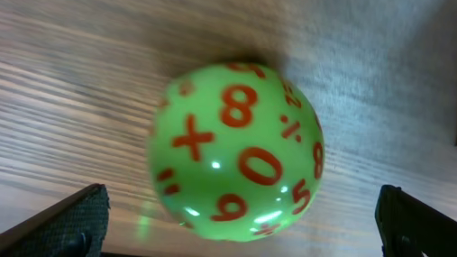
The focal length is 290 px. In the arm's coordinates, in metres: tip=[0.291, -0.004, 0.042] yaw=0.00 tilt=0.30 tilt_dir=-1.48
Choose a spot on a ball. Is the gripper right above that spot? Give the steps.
Ball: at (236, 149)
Where the gripper would land: (241, 199)
Offset right in the image ≈ -0.001 m
Offset up in the image ≈ 0.024 m
Image right, in the arm's axes = (cos(yaw), sin(yaw)) = (cos(0.00), sin(0.00)) = (1.000, 0.000)
Image up, in the arm's axes = (-sin(yaw), cos(yaw)) = (0.000, 1.000)
Move = offset right × image right + offset up × image up = -0.001 × (1.000, 0.000) + 0.024 × (0.000, 1.000) = (-0.001, 0.024) m
Goal = tip + move = (0.291, -0.004) + (-0.001, 0.024) = (0.290, 0.020) m
Distance to move = √((-0.001)² + 0.024²) = 0.024 m
Lined up (within 0.02 m)? 0.024 ≥ 0.02, so no
